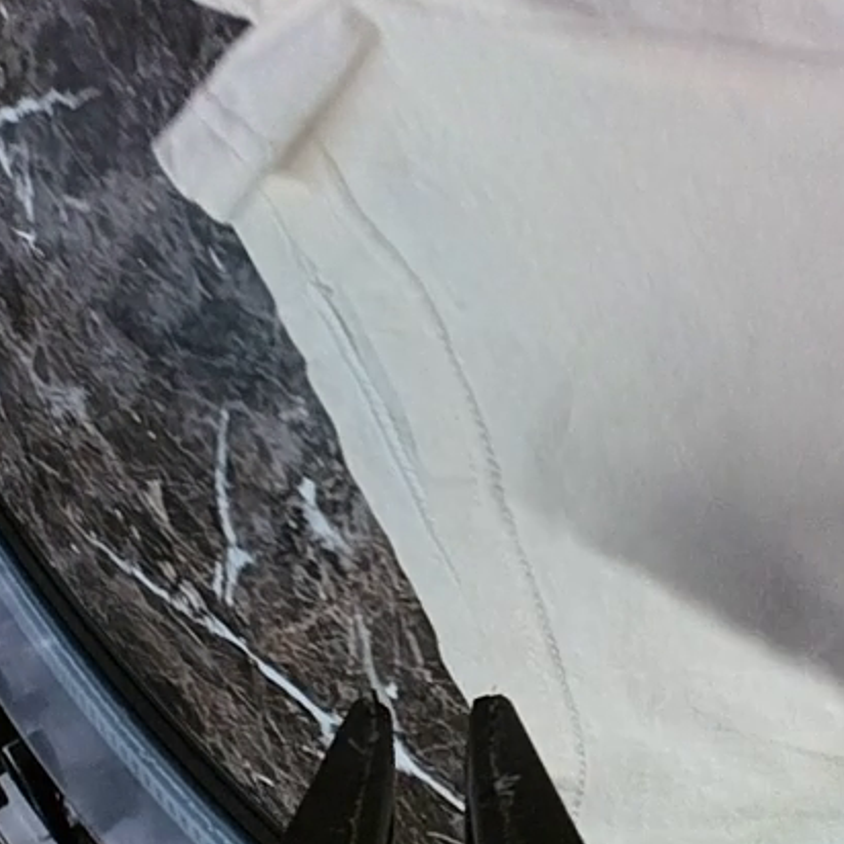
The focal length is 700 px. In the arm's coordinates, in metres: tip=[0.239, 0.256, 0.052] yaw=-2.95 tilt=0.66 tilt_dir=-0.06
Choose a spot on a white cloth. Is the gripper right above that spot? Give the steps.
White cloth: at (670, 234)
Spot straight below the gripper: (561, 628)
Gap right in the image ≈ 0.015 m
Gap up in the image ≈ 0.072 m
Image right, in the arm's axes = (cos(yaw), sin(yaw)) = (cos(-2.95), sin(-2.95)) = (-0.982, -0.190)
Image up, in the arm's axes = (-sin(yaw), cos(yaw)) = (0.190, -0.982)
Move = gap right × image right + gap up × image up = 0.015 × (-0.982, -0.190) + 0.072 × (0.190, -0.982) = (-0.001, -0.074) m
New position = tip + move = (0.239, 0.256) + (-0.001, -0.074) = (0.238, 0.182) m
Length of the move = √((-0.001)² + (-0.074)²) = 0.074 m
Lined up (within 0.02 m)? 0.074 ≥ 0.02, so no
